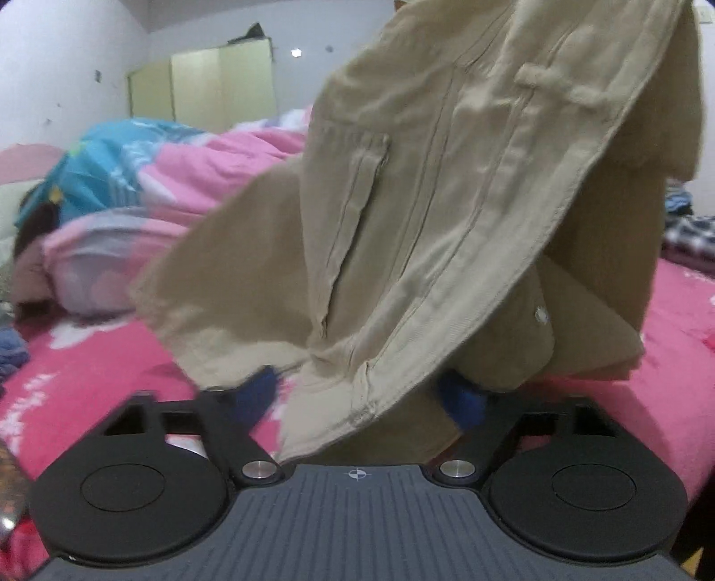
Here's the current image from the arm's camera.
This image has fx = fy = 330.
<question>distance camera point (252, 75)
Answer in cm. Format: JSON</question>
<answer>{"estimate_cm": 187.8}</answer>
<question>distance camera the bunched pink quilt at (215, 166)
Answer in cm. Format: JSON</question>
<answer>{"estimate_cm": 43.8}</answer>
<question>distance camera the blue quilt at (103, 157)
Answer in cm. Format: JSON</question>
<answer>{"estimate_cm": 44.0}</answer>
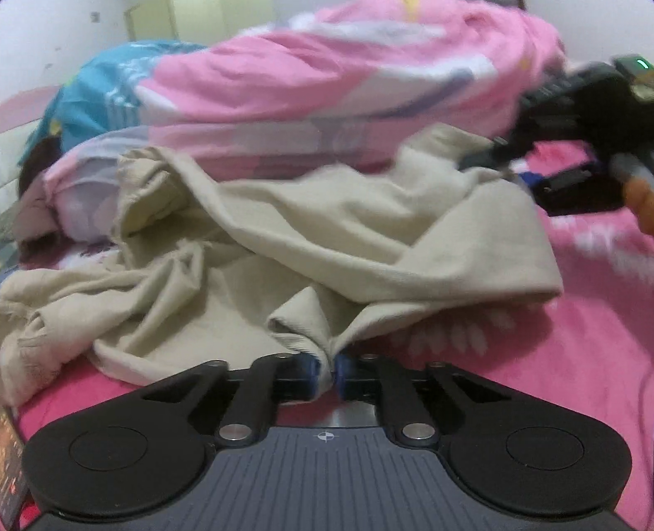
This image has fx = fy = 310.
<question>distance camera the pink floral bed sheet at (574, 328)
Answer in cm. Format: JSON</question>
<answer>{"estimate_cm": 18.5}</answer>
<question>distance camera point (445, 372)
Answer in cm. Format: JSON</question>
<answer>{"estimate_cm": 9.1}</answer>
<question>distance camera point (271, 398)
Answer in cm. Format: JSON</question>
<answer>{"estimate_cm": 7.9}</answer>
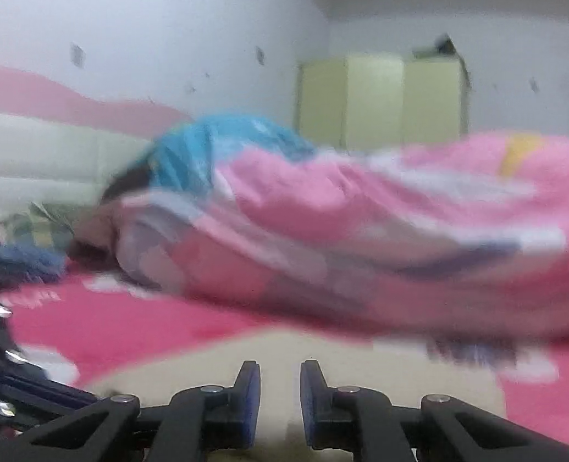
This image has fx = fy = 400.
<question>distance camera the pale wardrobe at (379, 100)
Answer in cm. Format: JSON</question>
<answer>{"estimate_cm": 241.9}</answer>
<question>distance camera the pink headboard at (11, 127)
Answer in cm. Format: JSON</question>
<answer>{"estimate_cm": 104.5}</answer>
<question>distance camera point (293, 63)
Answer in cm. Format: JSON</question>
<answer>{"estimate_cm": 262.5}</answer>
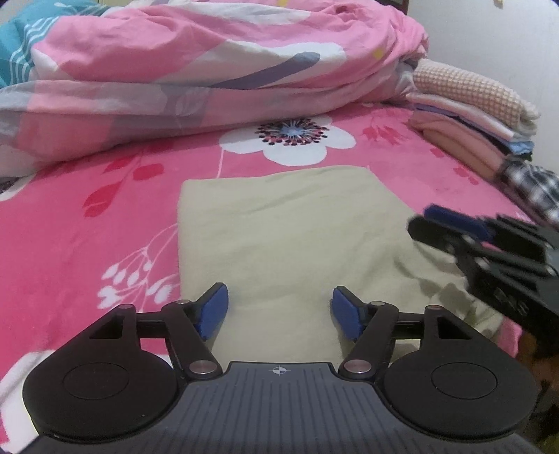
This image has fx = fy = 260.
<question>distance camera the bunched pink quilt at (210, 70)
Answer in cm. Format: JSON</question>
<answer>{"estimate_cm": 32.4}</answer>
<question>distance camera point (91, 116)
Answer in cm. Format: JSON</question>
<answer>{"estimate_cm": 29.6}</answer>
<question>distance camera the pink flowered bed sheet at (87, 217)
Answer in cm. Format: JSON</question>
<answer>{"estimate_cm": 24.6}</answer>
